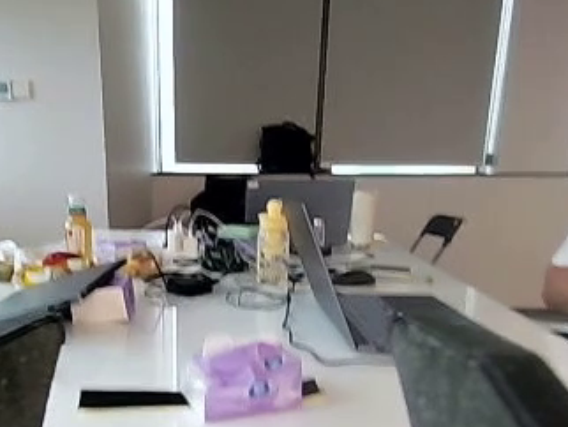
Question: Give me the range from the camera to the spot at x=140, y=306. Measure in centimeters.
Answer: Approx. 99.5 cm

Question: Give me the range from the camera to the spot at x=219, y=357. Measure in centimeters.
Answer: Approx. 56.9 cm

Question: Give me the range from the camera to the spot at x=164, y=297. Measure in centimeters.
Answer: Approx. 106.5 cm

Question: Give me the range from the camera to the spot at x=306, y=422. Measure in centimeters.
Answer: Approx. 54.9 cm

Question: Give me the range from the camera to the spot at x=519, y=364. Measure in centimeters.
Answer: Approx. 7.1 cm

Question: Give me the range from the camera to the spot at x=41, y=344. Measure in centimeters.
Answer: Approx. 8.6 cm

